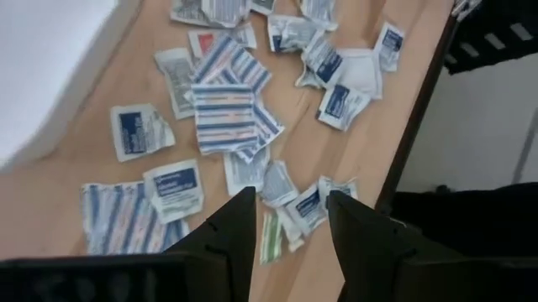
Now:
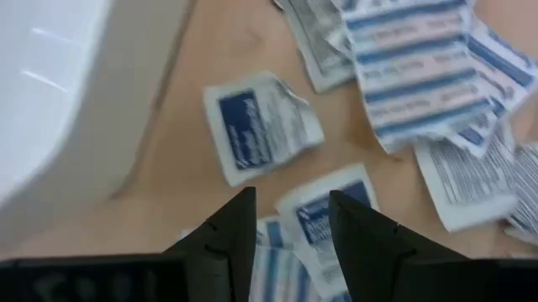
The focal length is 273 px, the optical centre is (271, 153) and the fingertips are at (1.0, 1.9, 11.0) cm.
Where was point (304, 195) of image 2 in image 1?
[161, 171]
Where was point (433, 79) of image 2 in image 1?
[233, 123]
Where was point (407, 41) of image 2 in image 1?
[222, 104]
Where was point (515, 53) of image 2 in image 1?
[273, 118]
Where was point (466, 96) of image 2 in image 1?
[248, 134]
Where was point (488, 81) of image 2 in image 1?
[259, 129]
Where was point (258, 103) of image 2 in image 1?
[142, 120]
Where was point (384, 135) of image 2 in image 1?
[204, 146]
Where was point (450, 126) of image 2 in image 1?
[238, 147]
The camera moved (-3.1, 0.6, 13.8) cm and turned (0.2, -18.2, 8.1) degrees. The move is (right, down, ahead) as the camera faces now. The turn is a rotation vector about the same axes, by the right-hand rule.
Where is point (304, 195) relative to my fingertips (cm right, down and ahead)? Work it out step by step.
Match in image 1: (161, 171)
Lens distortion: small
With the camera's turn undone = (161, 171) rotated by (-0.2, 18.2, -8.1) degrees = (256, 179)
Parallax in x = 256 - 304 = -48 px
Pixels from centre = 256 - 271 = -15 px
Depth = (focal length × move right - pixels from centre × move ahead) / parallax = (273 × (-3.1) - (-15) × 13.8) / (-48) = (-846.3 - (-207)) / (-48) = -639.3 / (-48) = 13.3 cm
Right of the camera = (x - centre x) × depth / focal length = (304 - 271) × 13.3 / 273 = 1.6 cm
Down from the camera = (y - centre y) × depth / focal length = (195 - 153) × 13.3 / 273 = 2.0 cm
From the fingertips = (right, down, depth) - fingertips = (1.6, 2.0, 13.3) - (1.0, 1.9, 11.0) = (0.6, 0.1, 2.3) cm
Between the fingers? no
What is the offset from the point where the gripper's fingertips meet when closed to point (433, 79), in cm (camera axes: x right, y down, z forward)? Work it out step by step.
Match in image 1: (233, 123)
Lens distortion: small
With the camera's turn undone = (233, 123) rotated by (-0.2, 18.2, -8.1) degrees = (316, 123)
Parallax in x = 316 - 433 = -117 px
Pixels from centre = 316 - 271 = 45 px
Depth = (focal length × move right - pixels from centre × move ahead) / parallax = (273 × (-3.1) - 45 × 13.8) / (-117) = (-846.3 - 621) / (-117) = -1467.3 / (-117) = 12.5 cm
Right of the camera = (x - centre x) × depth / focal length = (433 - 271) × 12.5 / 273 = 7.4 cm
Down from the camera = (y - centre y) × depth / focal length = (79 - 153) × 12.5 / 273 = -3.4 cm
From the fingertips = (right, down, depth) - fingertips = (7.4, -3.4, 12.5) - (1.0, 1.9, 11.0) = (6.4, -5.3, 1.5) cm
Between the fingers? no
